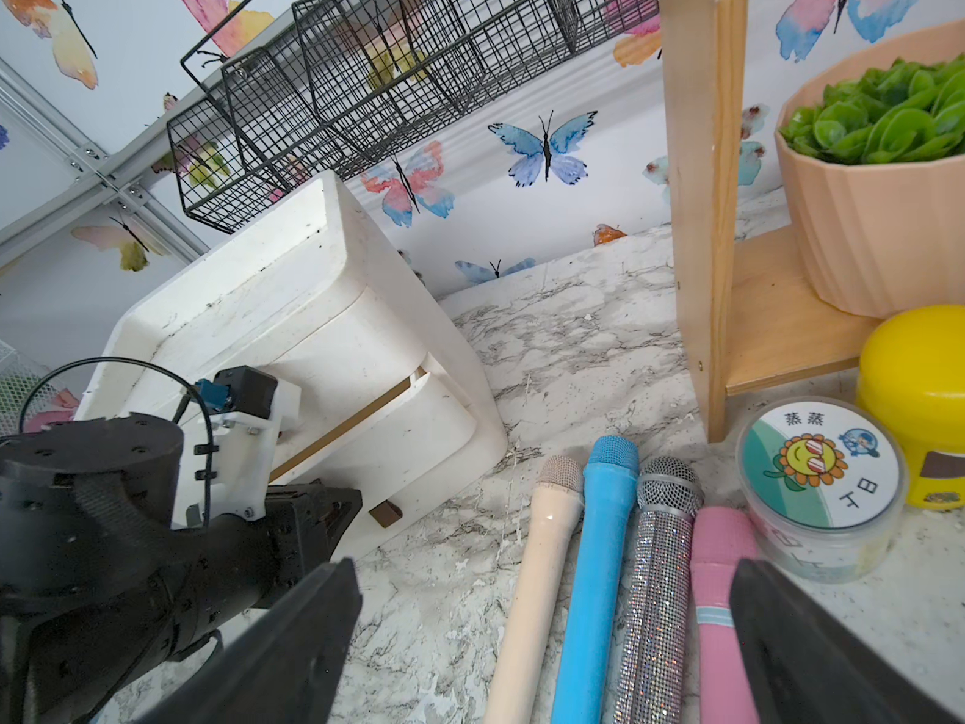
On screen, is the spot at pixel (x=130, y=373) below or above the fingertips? above
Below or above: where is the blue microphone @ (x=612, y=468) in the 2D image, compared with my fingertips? above
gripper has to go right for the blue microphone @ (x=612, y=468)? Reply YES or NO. YES
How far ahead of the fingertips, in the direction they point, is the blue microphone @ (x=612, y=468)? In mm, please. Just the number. 204
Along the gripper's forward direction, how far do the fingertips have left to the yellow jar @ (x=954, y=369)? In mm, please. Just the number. 125
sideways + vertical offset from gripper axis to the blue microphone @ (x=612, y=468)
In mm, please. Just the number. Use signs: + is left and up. -65, -143
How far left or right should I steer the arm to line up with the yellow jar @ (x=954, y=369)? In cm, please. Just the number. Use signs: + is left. -21.6
